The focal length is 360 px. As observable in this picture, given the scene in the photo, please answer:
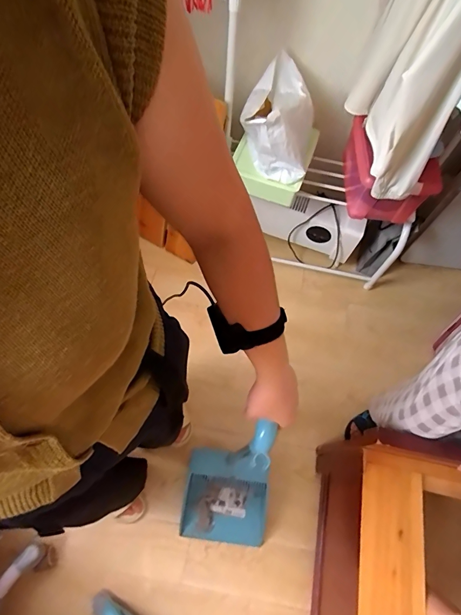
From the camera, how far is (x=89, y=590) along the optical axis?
1.034 metres

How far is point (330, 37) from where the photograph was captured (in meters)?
1.035

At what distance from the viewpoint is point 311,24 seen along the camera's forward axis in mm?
1033

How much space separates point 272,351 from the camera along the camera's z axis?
1.410 ft

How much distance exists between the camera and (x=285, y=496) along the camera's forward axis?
3.872ft

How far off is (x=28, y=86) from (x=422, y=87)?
955 millimetres

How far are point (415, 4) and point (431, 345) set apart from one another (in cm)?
104.1

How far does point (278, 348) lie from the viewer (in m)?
0.433

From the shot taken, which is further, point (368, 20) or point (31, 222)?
point (368, 20)

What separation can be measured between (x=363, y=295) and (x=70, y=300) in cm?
144.0

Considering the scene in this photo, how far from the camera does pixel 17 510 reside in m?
0.335

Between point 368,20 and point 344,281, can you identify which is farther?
point 344,281

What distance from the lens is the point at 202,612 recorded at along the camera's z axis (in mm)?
1046

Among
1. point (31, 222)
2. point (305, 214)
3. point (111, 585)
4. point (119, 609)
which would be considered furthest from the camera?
point (305, 214)

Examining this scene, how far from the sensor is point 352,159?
1218 mm

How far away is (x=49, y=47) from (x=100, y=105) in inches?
1.13

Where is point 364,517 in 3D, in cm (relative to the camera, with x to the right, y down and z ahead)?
(30.5, 47.9, 82.7)

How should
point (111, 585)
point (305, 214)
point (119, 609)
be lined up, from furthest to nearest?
point (305, 214) > point (111, 585) > point (119, 609)

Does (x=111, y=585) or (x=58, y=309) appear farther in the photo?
(x=111, y=585)

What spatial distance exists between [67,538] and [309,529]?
745 millimetres

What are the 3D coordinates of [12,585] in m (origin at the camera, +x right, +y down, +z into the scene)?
(-0.598, 0.761, 0.994)

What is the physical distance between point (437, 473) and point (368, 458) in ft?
0.570

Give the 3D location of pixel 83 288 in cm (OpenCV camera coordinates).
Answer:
(-8.0, -1.1, 19.8)
